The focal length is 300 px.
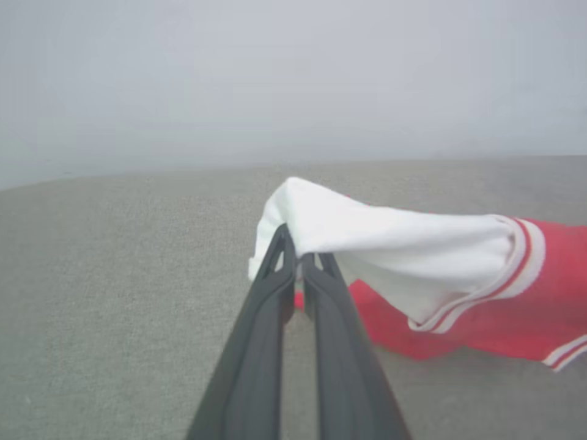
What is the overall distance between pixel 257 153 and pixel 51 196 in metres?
0.317

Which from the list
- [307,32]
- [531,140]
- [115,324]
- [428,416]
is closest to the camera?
[428,416]

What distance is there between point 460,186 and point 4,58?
2.170 feet

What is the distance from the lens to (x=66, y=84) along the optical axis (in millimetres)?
442

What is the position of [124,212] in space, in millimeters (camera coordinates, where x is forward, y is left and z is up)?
(346, 192, 9)

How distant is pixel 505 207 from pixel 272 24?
411 mm

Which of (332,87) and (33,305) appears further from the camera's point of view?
(332,87)

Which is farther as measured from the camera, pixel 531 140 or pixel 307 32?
pixel 531 140

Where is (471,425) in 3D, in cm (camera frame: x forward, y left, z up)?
(20.3, -12.6, -14.7)

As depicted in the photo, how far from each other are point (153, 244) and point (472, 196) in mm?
390

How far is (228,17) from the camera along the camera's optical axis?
411 mm

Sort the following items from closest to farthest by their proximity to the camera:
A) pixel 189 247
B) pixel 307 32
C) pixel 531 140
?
pixel 189 247 < pixel 307 32 < pixel 531 140

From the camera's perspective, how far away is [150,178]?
40.0 cm

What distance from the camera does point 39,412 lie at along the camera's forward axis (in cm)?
20.4

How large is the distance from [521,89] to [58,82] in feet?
2.652

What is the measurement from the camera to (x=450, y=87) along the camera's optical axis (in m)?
0.527

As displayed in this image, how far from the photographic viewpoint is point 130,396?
0.697ft

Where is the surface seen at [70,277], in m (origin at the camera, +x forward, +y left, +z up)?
(0.279, 0.205, -0.053)

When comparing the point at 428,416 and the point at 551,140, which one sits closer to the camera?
the point at 428,416

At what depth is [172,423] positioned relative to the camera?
0.202 meters

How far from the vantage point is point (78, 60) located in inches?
16.65

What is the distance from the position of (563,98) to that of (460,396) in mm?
690

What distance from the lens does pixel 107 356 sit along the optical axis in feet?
0.757
